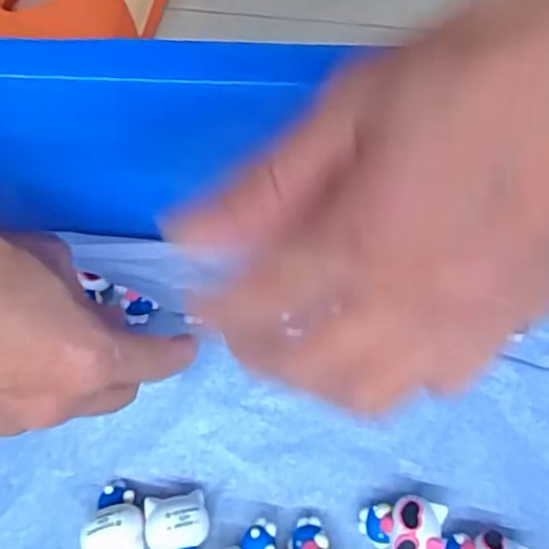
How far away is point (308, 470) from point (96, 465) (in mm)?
98

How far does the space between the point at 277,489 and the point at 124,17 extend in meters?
0.286

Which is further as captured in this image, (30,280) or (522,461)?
(522,461)

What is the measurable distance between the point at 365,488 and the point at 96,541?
0.377 feet

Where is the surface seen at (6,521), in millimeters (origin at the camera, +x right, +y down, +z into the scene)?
(-118, 108, 293)

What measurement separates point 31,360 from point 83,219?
11.8 cm

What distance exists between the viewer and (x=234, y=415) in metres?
0.299

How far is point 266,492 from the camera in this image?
11.32 inches

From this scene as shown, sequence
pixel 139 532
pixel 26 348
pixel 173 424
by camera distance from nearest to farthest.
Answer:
pixel 26 348, pixel 139 532, pixel 173 424

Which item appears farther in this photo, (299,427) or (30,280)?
(299,427)

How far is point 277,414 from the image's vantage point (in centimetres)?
30.0

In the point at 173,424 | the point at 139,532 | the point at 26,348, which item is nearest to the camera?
the point at 26,348

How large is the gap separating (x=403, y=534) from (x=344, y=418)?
5.8 centimetres

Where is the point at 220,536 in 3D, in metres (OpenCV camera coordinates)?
(-0.023, 0.113, 0.284)

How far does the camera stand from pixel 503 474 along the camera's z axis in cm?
27.9

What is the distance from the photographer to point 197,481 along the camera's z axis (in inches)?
11.51

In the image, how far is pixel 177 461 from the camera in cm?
29.5

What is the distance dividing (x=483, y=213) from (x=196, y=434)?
208 mm

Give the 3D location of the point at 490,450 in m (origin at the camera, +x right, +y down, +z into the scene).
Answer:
(0.098, 0.079, 0.283)

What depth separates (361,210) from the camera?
5.02 inches

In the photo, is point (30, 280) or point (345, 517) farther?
point (345, 517)

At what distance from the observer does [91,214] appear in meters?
0.304

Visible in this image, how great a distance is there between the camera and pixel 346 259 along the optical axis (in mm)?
132
